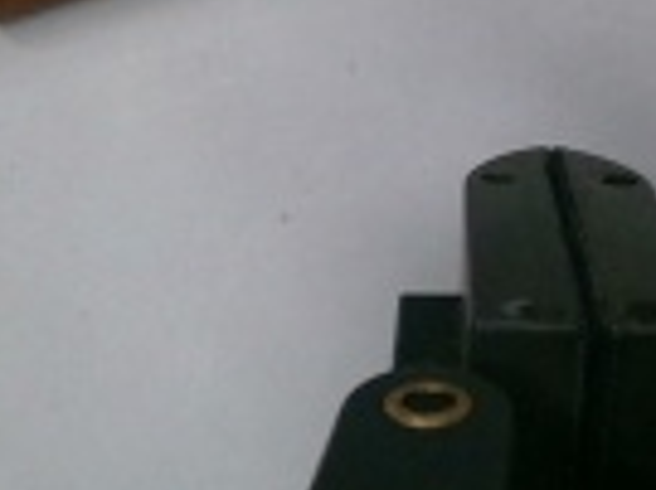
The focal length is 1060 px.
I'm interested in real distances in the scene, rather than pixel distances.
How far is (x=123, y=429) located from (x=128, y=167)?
0.029 meters

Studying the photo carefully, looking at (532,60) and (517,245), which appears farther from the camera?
(532,60)

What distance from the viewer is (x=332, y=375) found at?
11.4 centimetres

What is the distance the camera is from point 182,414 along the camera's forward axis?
11.6 cm

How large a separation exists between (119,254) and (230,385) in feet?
0.065

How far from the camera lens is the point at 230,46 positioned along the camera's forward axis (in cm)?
12.4

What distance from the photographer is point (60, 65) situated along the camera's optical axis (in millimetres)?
128

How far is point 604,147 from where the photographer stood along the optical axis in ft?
0.372

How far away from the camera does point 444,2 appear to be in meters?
0.120

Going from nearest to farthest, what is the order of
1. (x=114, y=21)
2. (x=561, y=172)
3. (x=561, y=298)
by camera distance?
(x=561, y=298)
(x=561, y=172)
(x=114, y=21)

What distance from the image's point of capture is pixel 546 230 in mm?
84

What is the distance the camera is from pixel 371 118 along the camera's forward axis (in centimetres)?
11.8

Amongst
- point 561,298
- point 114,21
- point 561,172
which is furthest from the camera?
point 114,21

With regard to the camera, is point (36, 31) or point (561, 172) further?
point (36, 31)

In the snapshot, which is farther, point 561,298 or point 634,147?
point 634,147

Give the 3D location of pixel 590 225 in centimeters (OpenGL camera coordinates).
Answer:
(2.1, 0.2, -8.4)

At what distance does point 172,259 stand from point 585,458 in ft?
0.190

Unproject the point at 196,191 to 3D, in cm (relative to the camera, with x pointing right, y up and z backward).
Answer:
(-1.4, 0.6, -12.1)

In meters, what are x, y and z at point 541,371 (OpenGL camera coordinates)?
(0.015, -0.009, -0.073)

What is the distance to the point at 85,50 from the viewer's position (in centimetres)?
12.8
